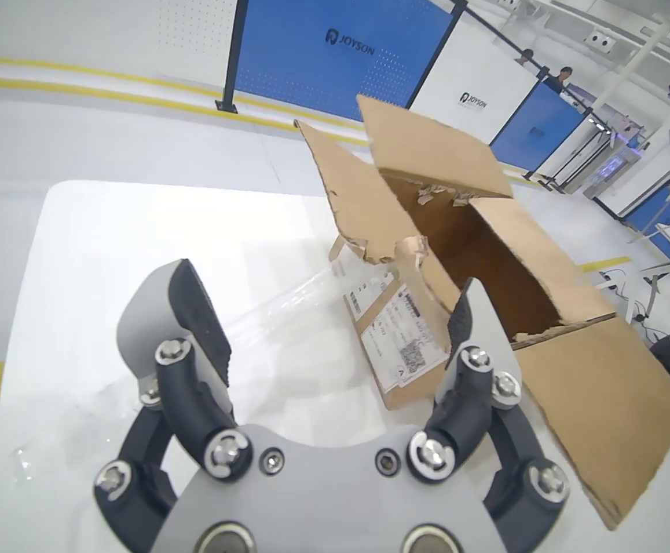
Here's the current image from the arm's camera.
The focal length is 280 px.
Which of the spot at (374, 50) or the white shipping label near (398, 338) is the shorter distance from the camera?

The white shipping label near (398, 338)

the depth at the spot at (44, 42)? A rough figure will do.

About 1.3m

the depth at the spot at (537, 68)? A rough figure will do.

About 2.4m

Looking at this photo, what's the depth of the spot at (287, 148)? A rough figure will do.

About 1.9m

